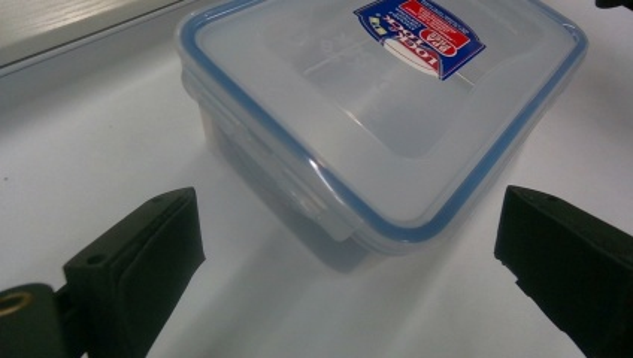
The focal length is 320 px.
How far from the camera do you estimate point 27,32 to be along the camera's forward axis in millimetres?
173

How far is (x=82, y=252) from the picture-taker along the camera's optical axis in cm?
6.2

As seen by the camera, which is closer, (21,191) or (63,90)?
(21,191)

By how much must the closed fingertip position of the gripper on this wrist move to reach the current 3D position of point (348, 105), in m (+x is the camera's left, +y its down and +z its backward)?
(-0.001, -0.033, -0.004)

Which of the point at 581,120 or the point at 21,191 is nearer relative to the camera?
the point at 21,191

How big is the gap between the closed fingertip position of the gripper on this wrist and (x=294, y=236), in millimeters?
53

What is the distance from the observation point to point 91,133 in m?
0.162

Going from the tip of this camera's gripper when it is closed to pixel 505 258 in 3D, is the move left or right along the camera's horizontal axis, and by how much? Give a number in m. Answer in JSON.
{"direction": "right", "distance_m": 0.041}

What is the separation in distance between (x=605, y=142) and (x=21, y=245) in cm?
36.2

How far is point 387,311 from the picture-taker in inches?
5.81

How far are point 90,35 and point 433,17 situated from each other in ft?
0.629

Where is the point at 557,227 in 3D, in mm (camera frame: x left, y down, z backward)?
(-54, 11, -71)

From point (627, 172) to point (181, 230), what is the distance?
0.301 metres

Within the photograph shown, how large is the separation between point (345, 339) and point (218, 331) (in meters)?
0.053

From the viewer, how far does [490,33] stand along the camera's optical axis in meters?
0.156

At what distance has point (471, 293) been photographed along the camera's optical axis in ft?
0.525

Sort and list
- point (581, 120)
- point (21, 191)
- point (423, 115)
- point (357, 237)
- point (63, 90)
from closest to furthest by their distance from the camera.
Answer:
point (357, 237), point (423, 115), point (21, 191), point (63, 90), point (581, 120)

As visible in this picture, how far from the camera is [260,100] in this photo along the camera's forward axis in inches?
4.35

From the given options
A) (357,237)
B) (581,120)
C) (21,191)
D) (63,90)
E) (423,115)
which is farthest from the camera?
(581,120)

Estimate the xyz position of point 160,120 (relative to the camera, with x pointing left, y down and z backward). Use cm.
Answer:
(8.4, -3.2, -17.4)

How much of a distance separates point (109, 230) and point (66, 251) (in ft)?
0.294

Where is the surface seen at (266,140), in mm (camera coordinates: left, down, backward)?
(16, -12, -106)

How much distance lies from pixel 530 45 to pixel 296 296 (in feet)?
0.545

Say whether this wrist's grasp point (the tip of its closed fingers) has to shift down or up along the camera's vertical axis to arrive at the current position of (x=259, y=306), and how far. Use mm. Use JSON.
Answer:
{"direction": "down", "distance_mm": 48}

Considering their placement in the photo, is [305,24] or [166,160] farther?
[166,160]

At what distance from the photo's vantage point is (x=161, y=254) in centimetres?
7.2

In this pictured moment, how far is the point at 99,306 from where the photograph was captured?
2.28 inches
